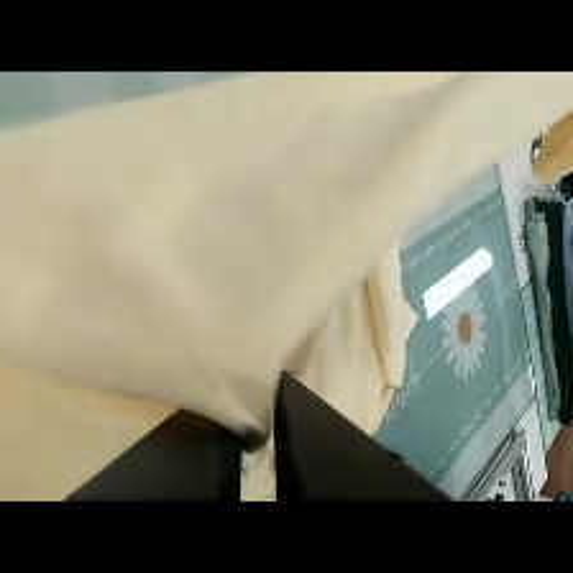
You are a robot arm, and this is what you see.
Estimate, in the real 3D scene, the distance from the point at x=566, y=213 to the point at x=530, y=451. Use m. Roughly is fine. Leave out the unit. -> 0.35
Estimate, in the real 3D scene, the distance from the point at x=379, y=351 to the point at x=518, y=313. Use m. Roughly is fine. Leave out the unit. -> 0.37
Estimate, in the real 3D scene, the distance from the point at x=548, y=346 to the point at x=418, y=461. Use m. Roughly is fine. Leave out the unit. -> 0.40
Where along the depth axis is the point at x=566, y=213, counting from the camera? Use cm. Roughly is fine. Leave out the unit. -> 90
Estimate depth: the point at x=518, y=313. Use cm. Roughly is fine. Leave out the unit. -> 85
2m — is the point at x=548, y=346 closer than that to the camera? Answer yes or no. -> yes
